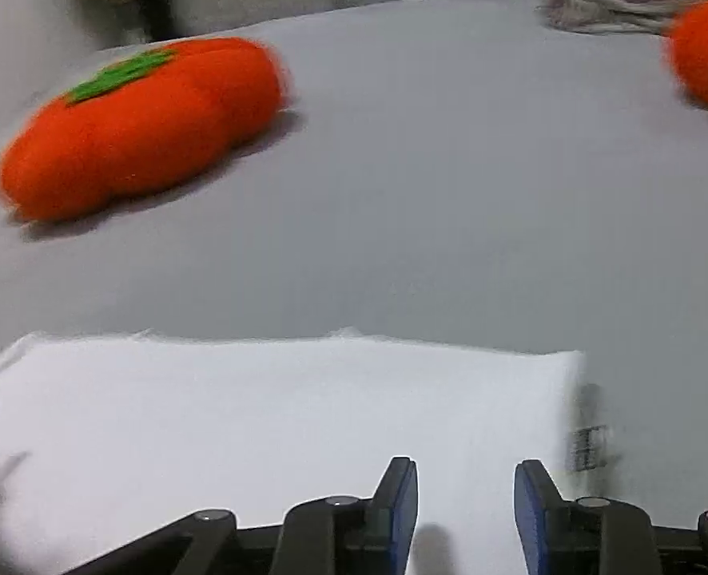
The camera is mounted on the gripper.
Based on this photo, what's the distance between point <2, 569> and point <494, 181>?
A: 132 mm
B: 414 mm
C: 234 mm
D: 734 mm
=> B
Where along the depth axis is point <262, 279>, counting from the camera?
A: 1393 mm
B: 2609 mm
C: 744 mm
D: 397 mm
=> D
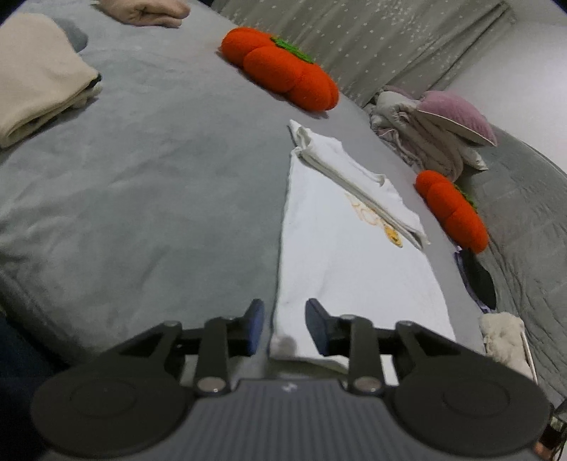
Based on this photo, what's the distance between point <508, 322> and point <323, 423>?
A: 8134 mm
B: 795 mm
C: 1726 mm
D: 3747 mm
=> B
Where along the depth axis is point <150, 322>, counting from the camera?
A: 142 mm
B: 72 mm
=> A
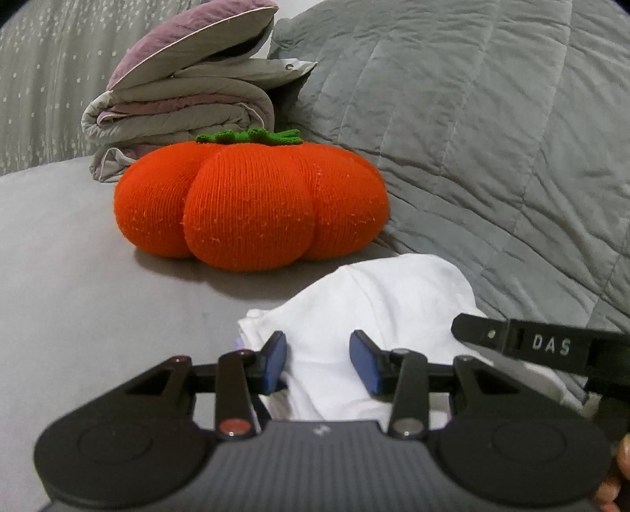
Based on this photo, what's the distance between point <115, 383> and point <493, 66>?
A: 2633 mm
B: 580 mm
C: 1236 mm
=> B
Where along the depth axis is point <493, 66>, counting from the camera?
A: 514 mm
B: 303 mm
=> B
